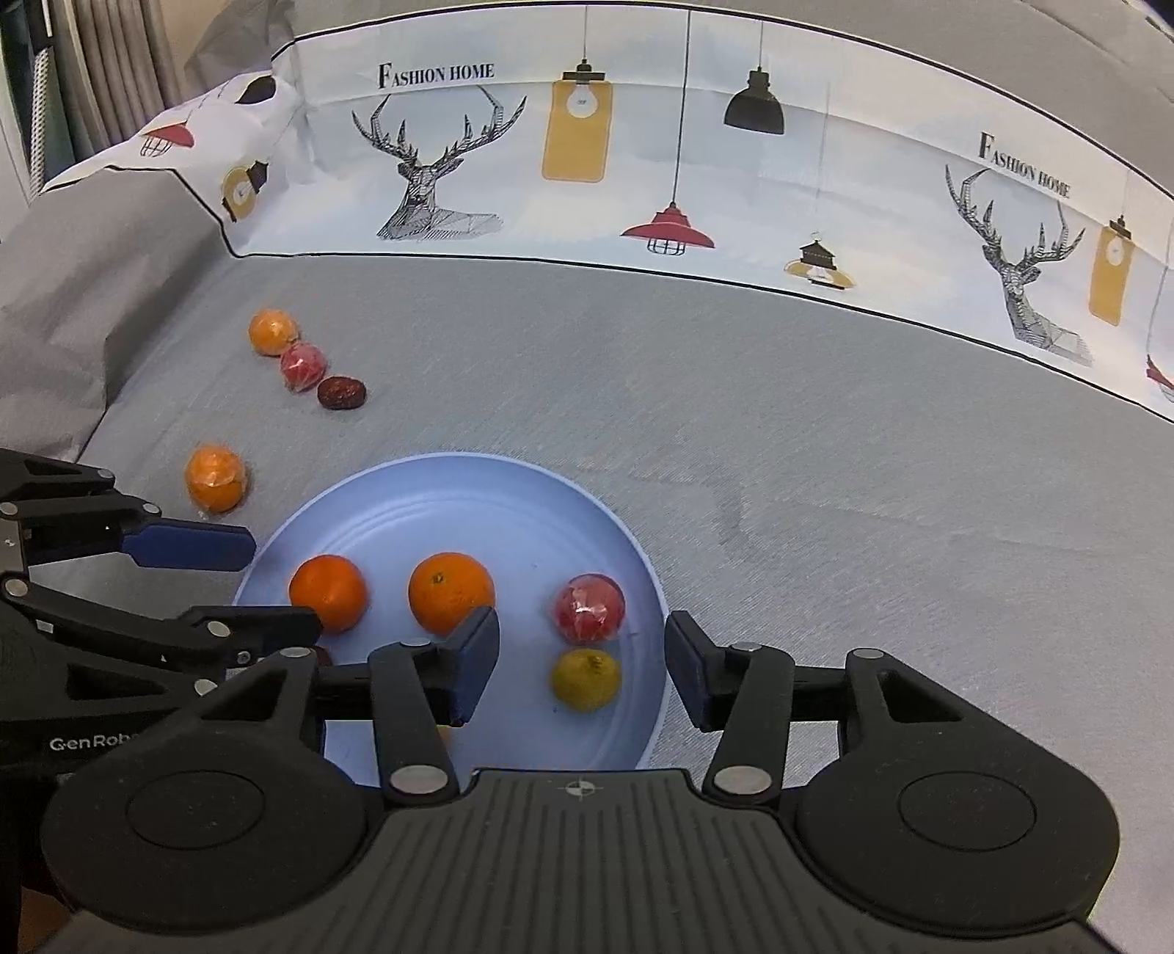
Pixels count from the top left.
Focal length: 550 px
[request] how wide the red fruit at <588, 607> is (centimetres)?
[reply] 3.0 centimetres wide.
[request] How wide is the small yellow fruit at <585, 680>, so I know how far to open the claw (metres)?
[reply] Probably around 0.027 metres.
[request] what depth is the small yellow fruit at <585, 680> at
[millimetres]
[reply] The depth is 207 millimetres.
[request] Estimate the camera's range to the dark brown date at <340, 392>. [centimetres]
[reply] Looks like 32.2 centimetres.
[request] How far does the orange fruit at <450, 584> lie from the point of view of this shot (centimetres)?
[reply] It's 22.0 centimetres away.
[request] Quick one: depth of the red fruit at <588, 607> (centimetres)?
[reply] About 21.8 centimetres.
